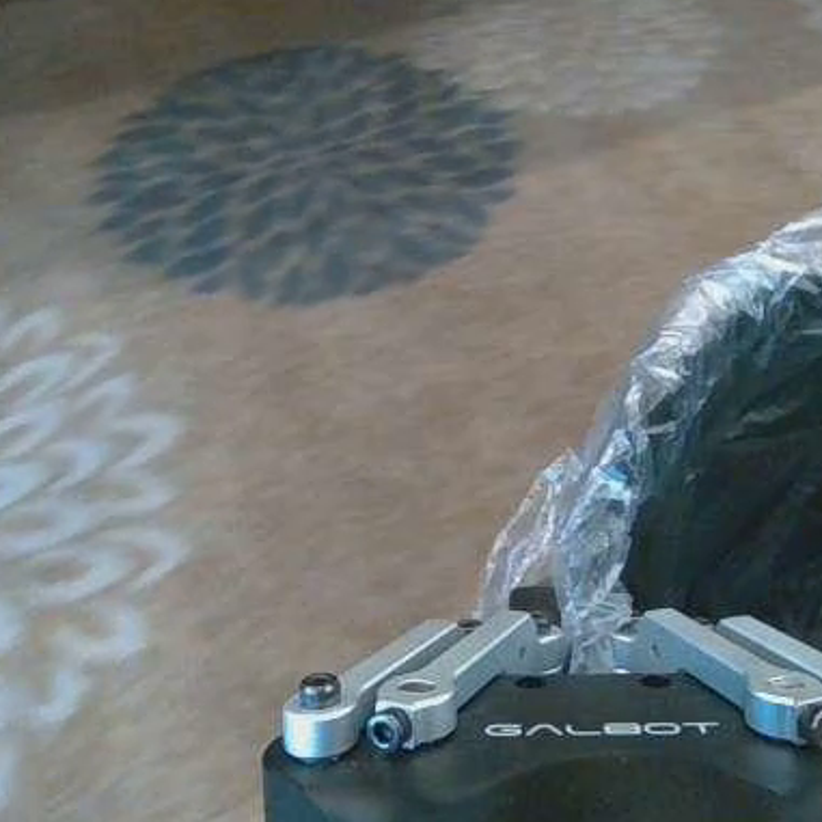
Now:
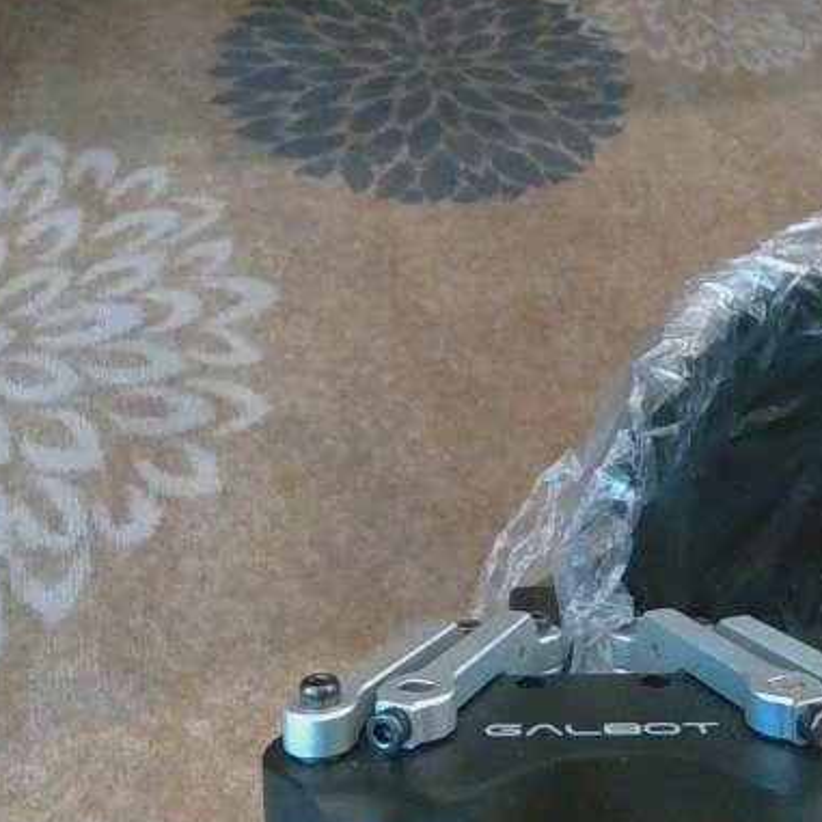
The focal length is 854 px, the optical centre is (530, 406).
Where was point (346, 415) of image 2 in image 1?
[265, 544]
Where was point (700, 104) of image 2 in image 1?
[589, 152]
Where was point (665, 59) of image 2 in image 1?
[549, 111]
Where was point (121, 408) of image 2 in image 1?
[35, 576]
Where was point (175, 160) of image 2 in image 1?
[64, 299]
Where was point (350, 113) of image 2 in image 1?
[239, 219]
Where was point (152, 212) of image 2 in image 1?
[45, 359]
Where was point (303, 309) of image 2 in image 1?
[210, 437]
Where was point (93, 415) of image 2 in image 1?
[6, 589]
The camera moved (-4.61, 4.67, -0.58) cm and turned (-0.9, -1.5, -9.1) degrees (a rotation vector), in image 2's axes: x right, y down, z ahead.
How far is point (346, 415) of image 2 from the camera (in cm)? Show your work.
Match in image 1: (265, 544)
Lens distortion: small
Without the rotation = (265, 544) rotated by (0.9, 1.5, 9.1) degrees = (273, 488)
Parallax in x = 273 - 346 = -73 px
Pixels from centre = 273 - 530 = -257 px
Depth = (focal length · move right - pixels from centre · move ahead) / parallax = (854 · (-4.61) - (-257) · (-0.58)) / (-73) = (-3936.94 - 149.06) / (-73) = -4086 / (-73) = 56.0 cm
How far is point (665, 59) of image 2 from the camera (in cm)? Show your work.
Match in image 1: (549, 111)
Lens distortion: small
Without the rotation = (549, 111) rotated by (0.9, 1.5, 9.1) degrees = (619, 104)
Parallax in x = 619 - 665 = -46 px
Pixels from centre = 619 - 530 = 89 px
Depth = (focal length · move right - pixels from centre · move ahead) / parallax = (854 · (-4.61) - 89 · (-0.58)) / (-46) = (-3936.94 - (-51.62)) / (-46) = -3885.32 / (-46) = 84.5 cm
